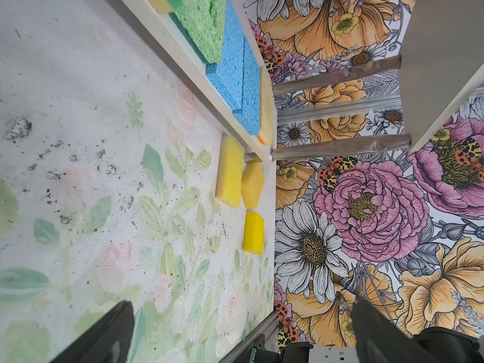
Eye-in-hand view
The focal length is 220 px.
If someone denied that the blue sponge located at (248, 115) is nearer the camera than the small-looking yellow sponge located at (253, 180), would they be right or wrong? Answer: Wrong
Suppose a lens blur is added that grows stronger with distance from the camera. Which of the blue sponge located at (248, 115) or the small-looking yellow sponge located at (253, 180) would be more blurred? Answer: The small-looking yellow sponge
